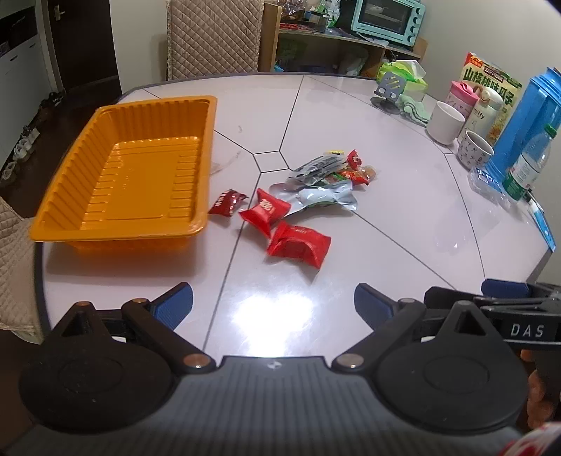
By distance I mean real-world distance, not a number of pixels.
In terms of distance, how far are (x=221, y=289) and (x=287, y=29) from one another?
1063mm

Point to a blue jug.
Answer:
(526, 119)

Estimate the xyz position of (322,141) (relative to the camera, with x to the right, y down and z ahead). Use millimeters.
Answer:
(89, -145, 450)

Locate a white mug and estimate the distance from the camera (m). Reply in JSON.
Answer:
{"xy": [446, 123], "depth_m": 0.480}

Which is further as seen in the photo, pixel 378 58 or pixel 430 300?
pixel 378 58

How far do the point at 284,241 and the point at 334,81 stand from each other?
23.00 inches

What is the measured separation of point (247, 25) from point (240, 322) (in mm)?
1205

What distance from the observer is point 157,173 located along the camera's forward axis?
0.355 metres

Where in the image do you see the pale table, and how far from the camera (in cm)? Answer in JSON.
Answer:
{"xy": [403, 217], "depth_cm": 36.1}

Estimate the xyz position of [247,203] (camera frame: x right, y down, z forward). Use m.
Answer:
(-0.035, -0.024, 0.342)

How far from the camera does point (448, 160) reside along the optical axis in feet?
1.604

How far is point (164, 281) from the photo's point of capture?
26.3 cm

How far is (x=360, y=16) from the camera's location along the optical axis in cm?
94.1

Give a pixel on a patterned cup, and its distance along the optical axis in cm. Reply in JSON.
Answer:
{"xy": [475, 149], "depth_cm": 43.5}

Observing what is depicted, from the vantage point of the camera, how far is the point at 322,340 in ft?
0.802

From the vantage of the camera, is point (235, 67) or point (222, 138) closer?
point (222, 138)

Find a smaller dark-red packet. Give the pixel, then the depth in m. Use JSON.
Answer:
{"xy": [226, 202], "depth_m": 0.318}

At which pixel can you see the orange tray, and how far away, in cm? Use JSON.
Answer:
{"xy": [66, 225], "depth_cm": 25.4}

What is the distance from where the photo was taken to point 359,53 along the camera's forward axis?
1.161m

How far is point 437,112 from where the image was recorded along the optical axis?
0.490 metres

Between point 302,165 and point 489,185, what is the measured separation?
16.49 inches

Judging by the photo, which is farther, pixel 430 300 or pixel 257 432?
pixel 430 300

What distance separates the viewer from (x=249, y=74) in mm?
613
